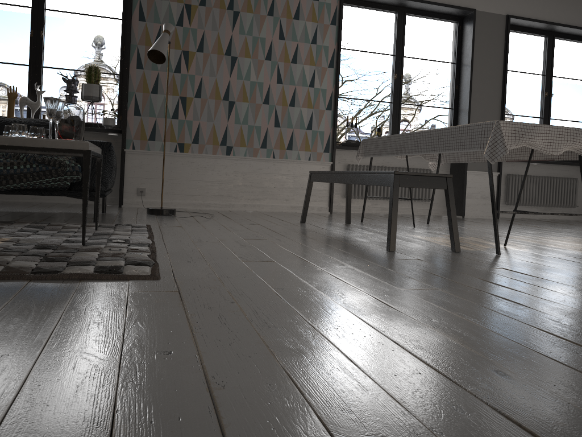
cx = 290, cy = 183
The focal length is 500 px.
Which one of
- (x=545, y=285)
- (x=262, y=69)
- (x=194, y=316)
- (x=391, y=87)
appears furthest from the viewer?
(x=391, y=87)

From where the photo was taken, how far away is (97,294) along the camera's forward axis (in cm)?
153

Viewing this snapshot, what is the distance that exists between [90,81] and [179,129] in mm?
994

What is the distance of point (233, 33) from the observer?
548 cm

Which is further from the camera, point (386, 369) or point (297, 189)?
point (297, 189)

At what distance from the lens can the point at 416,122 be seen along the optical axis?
40882mm

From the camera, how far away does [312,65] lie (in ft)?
18.9

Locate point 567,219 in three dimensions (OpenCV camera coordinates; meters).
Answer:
(3.94, 0.50, 7.16)

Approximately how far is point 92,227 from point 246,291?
1775mm

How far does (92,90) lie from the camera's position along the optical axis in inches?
198

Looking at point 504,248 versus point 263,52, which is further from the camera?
point 263,52

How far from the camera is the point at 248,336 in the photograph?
1.20 meters

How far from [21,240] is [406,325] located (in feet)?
6.27

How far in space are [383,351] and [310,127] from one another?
472cm

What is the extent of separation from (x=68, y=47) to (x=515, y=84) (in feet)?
117

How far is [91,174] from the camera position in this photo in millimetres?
3555

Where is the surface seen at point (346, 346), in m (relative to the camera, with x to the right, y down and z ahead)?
(0.13, 0.38, 1.18)

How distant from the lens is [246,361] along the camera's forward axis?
3.41ft

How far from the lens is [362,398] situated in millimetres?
893

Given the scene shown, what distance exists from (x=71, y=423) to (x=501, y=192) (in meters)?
6.90

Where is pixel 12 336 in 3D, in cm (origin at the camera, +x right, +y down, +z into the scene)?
(-62, 34, 112)

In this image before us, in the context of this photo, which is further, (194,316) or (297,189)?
(297,189)

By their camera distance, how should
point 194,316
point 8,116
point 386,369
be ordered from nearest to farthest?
point 386,369
point 194,316
point 8,116
